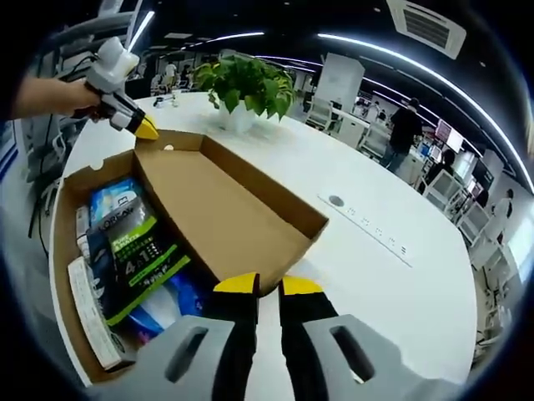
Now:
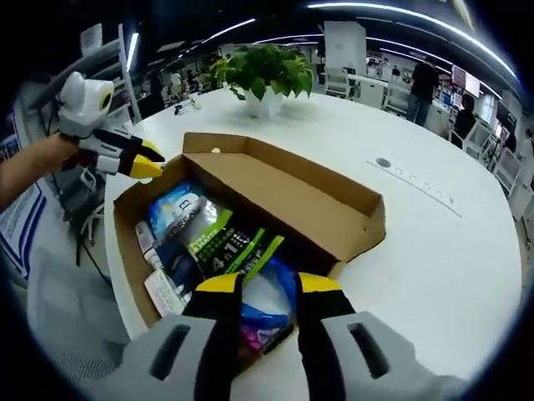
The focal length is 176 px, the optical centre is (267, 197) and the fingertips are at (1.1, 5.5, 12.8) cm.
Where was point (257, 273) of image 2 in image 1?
[162, 286]
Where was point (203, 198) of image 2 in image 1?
[138, 199]
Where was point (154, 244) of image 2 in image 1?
[87, 232]
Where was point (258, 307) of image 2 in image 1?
[156, 319]
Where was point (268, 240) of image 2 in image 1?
[176, 257]
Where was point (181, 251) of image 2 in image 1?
[105, 245]
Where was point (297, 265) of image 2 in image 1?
[203, 285]
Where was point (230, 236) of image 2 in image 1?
[147, 243]
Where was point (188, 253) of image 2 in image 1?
[110, 250]
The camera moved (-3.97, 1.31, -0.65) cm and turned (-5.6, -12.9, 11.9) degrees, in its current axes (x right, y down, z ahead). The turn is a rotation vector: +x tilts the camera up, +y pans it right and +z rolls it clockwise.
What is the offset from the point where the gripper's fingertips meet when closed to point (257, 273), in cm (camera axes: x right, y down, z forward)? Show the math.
In image 1: (162, 286)
Lens distortion: too large to triangulate
Depth ≈ 16.9 cm
Right of the camera ≈ -1.0 cm
Down from the camera ≈ 7.8 cm
Offset = (right, down, depth) - fingertips = (-1.0, 7.8, 16.9) - (1.1, 5.5, 12.8) = (-2.1, 2.3, 4.1) cm
Would the fingertips close on that exact spot? no
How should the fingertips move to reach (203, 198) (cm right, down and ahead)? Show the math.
In image 1: (138, 199)
Lens distortion: too large to triangulate
Depth ≈ 25.5 cm
Right of the camera ≈ -9.8 cm
Down from the camera ≈ 0.1 cm
Offset = (right, down, depth) - fingertips = (-9.8, 0.1, 25.5) - (1.1, 5.5, 12.8) = (-10.9, -5.4, 12.7) cm
Would the fingertips close on that exact spot? no
